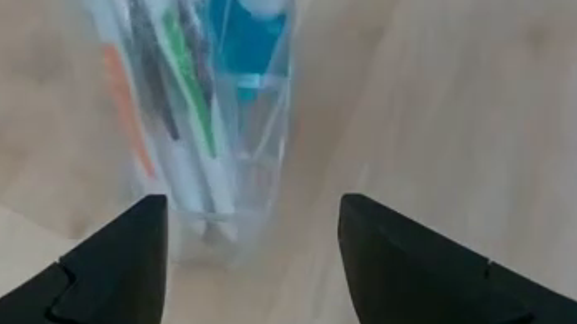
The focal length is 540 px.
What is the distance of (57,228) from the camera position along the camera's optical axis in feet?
0.81

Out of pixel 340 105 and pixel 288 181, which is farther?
pixel 340 105

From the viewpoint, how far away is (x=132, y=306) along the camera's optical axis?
0.245ft

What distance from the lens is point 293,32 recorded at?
320mm

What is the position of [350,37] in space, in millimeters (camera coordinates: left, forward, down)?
(-35, 326, -75)

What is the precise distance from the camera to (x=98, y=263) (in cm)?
7.2

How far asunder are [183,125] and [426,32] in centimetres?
20.0

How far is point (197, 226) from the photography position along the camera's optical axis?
0.781ft

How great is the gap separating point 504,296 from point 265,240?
202mm

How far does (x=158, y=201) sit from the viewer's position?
100 mm

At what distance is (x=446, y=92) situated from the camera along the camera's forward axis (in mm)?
324

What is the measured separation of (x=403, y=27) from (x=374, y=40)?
2.2cm

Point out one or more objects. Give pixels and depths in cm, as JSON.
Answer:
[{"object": "blue bottle", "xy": [251, 24], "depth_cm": 22.5}]

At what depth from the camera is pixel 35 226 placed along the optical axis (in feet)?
0.80

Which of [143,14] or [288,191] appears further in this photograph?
[288,191]

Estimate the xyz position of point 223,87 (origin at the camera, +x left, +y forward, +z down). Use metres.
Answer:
(0.025, 0.206, -0.029)

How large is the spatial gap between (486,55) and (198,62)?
8.51 inches

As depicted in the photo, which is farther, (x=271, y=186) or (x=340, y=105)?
(x=340, y=105)
